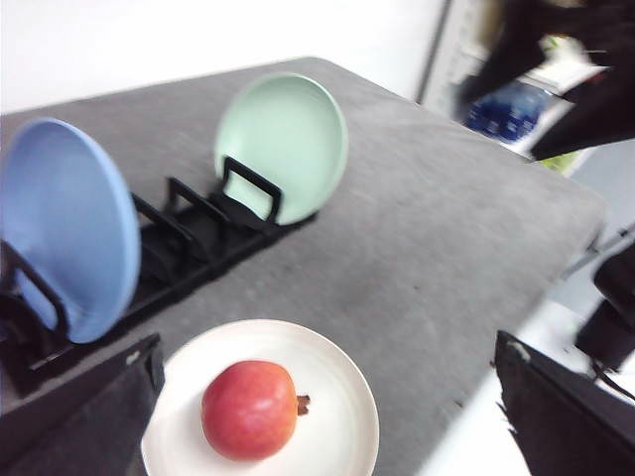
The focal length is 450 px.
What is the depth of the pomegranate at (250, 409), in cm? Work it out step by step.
Actual size: about 7.9 cm
Edges: (217, 376), (284, 444)
Apparent size = sqrt((284 - 217)^2 + (444 - 376)^2) = 95 px
Depth = focal length * actual size / apparent size = 450 * 7.9 / 95 = 37.4 cm
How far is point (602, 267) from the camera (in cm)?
50.4
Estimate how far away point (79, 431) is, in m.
0.083
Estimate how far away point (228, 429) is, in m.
0.354
